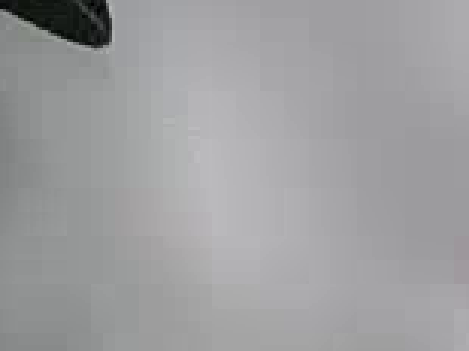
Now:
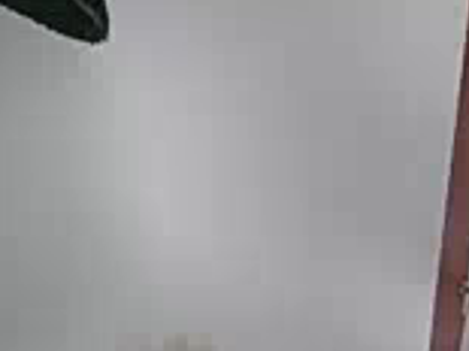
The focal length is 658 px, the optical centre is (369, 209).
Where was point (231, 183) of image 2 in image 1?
[273, 182]
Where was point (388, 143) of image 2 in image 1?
[445, 138]
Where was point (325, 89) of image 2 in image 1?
[375, 76]
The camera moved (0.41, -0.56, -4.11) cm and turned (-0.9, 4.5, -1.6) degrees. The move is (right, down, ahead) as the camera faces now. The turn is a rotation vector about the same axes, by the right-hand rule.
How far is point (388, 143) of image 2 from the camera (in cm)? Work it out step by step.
Match in image 1: (445, 138)
Lens distortion: small
With the camera's turn undone = (445, 138) rotated by (0.9, -4.5, 1.6) degrees = (395, 129)
Parallax in y = 129 - 143 = -14 px
Pixels from centre = 129 - 209 = -80 px
Depth = (focal length * move down - pixels from centre * move ahead) / parallax = (658 * (-0.56) - (-80) * (-4.11)) / (-14) = (-368.48 - 328.8) / (-14) = -697.28 / (-14) = 49.8 cm
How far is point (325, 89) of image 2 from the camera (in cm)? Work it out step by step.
Match in image 1: (375, 76)
Lens distortion: small
With the camera's turn undone = (375, 76) rotated by (0.9, -4.5, 1.6) degrees = (327, 64)
Parallax in y = 64 - 89 = -25 px
Pixels from centre = 64 - 209 = -145 px
Depth = (focal length * move down - pixels from centre * move ahead) / parallax = (658 * (-0.56) - (-145) * (-4.11)) / (-25) = (-368.48 - 595.95) / (-25) = -964.43 / (-25) = 38.6 cm
